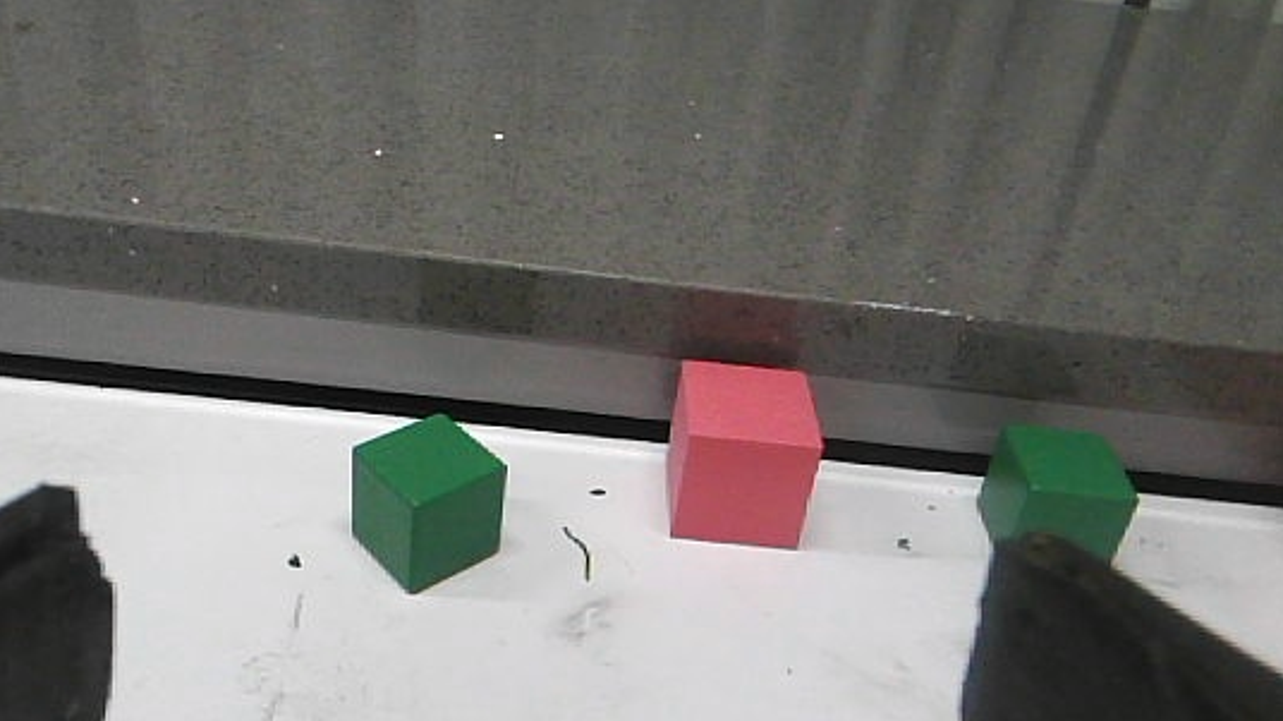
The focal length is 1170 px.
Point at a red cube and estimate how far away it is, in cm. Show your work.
Location: (745, 449)
Edges: (735, 543), (754, 367)
Apparent size = √((754 − 735)² + (543 − 367)²) = 177 px
Physical size ≈ 8.2 cm
Depth = focal length × physical size / apparent size = 1170 × 8.2 / 177 = 54.2 cm
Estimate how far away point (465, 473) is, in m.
0.487
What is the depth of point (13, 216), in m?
0.551
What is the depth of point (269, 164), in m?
0.615
